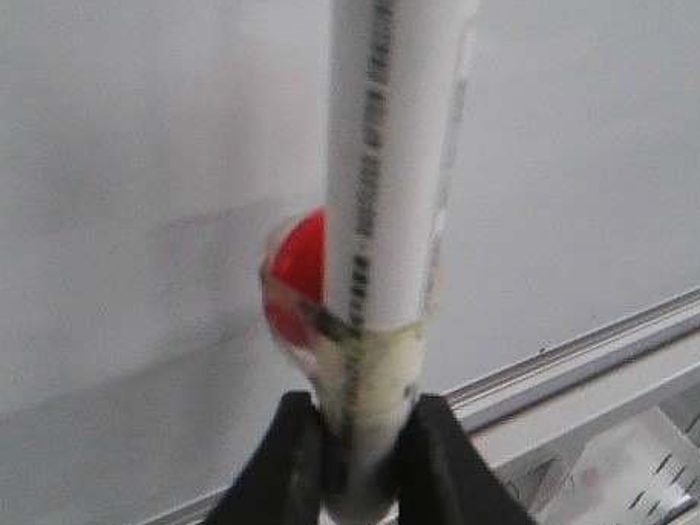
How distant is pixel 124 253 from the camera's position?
123 mm

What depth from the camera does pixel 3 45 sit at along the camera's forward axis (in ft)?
0.301

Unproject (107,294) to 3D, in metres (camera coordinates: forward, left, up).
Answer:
(0.127, 0.040, -0.005)

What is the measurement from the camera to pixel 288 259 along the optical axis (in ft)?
0.379

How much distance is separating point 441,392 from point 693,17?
0.115 metres

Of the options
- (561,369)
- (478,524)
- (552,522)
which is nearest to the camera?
(478,524)

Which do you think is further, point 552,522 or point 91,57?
point 552,522

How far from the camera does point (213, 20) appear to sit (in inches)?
4.04

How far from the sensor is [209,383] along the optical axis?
0.516 feet

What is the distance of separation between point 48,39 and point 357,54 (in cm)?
4.2

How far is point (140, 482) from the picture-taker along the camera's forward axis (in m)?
0.169

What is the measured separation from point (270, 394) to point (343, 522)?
0.181 feet

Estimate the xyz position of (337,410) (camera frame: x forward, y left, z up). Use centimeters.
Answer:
(11.0, 0.2, -2.1)

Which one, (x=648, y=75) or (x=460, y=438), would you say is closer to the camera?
(x=460, y=438)

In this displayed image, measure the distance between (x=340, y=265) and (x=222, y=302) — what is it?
54mm

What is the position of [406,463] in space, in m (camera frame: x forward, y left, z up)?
(0.104, -0.008, -0.027)

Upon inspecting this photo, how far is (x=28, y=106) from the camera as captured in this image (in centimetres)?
9.8

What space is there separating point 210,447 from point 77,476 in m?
0.029

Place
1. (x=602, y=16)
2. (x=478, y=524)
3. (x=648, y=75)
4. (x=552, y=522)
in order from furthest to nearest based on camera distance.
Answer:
(x=552, y=522) > (x=648, y=75) > (x=602, y=16) > (x=478, y=524)

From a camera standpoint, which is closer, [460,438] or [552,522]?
[460,438]

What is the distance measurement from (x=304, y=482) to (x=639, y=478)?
0.413 meters

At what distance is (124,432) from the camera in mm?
154

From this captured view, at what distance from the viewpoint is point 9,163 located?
0.102 m
